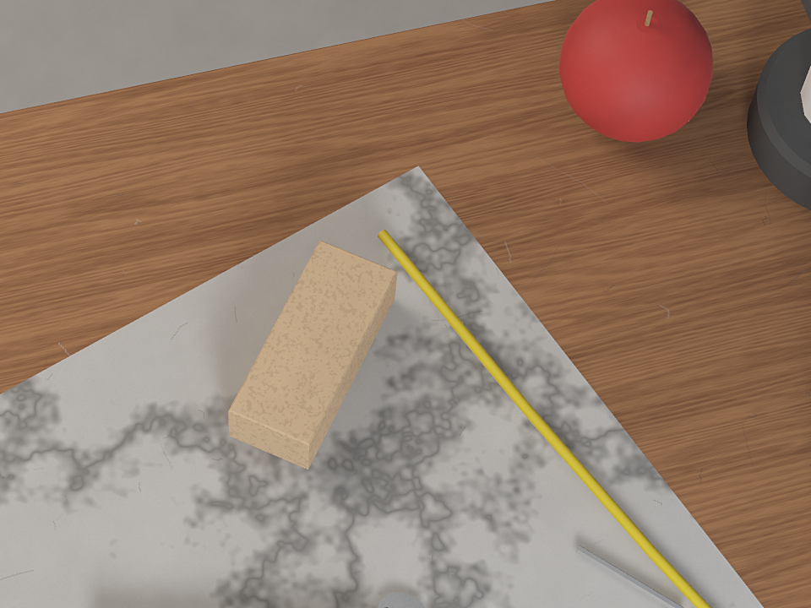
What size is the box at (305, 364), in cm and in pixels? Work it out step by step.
Actual span ≈ 10.9 cm
Edges: (263, 449), (360, 257)
Apparent span = √((360 - 263)² + (449 - 257)²) = 215 px
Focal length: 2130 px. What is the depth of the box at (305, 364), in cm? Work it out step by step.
Depth = focal length × actual span / apparent span = 2130 × 10.9 / 215 = 108.0 cm
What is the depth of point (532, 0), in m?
2.097
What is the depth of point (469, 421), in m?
1.065
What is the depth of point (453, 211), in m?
1.122
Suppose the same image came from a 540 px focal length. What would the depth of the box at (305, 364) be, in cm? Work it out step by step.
Depth = focal length × actual span / apparent span = 540 × 10.9 / 215 = 27.4 cm
